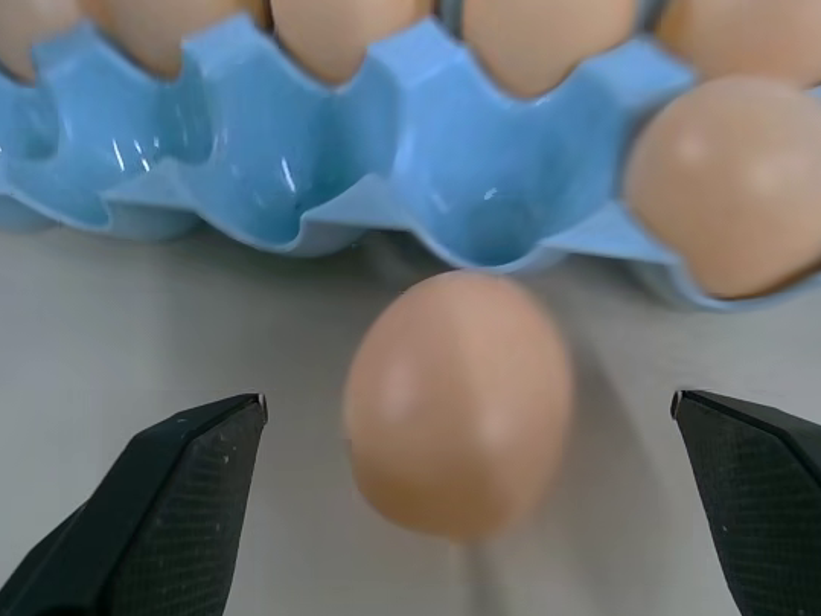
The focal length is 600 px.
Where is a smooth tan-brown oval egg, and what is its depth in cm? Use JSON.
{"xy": [460, 381], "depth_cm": 8.5}
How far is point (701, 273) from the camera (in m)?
0.109
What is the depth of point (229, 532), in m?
0.086
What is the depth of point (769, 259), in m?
0.104
